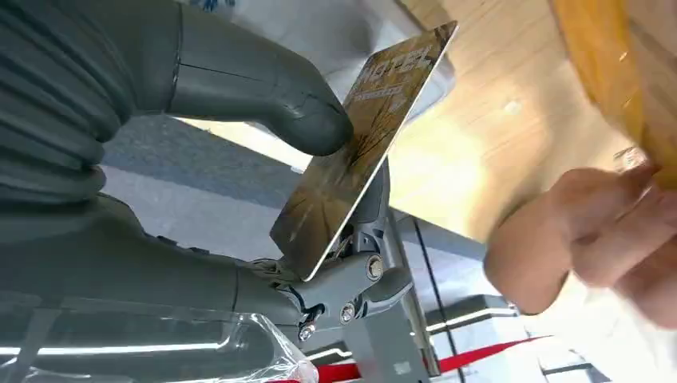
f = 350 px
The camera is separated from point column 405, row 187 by 13 in.
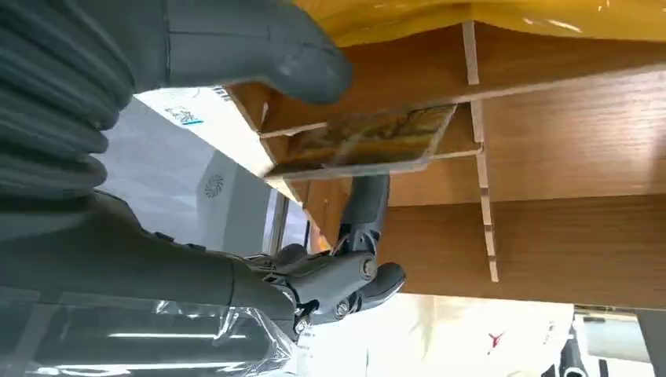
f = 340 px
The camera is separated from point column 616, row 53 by 4 in.
